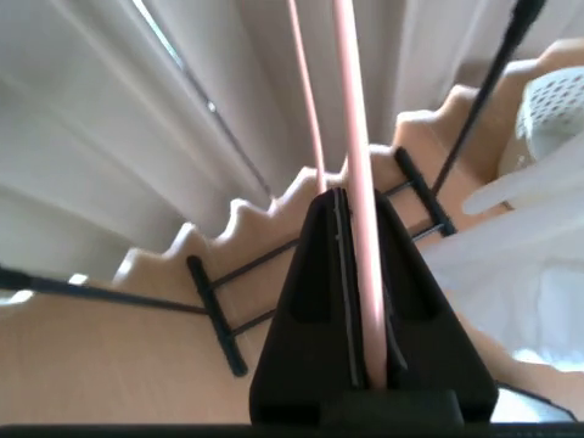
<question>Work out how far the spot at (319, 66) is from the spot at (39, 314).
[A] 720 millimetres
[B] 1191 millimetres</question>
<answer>B</answer>
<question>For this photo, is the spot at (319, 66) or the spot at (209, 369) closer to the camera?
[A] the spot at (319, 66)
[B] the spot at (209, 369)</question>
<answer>A</answer>
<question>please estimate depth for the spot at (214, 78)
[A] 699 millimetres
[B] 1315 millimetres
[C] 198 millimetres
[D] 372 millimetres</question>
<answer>A</answer>
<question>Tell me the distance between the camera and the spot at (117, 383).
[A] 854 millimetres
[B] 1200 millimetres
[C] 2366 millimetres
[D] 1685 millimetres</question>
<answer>B</answer>
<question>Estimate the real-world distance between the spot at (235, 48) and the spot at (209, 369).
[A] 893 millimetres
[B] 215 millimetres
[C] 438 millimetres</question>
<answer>A</answer>
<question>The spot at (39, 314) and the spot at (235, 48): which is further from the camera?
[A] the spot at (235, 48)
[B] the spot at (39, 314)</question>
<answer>B</answer>
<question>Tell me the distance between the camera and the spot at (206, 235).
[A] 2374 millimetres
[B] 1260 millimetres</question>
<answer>B</answer>
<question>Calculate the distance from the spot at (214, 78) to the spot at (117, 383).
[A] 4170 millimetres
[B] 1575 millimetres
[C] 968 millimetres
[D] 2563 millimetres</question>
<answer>C</answer>
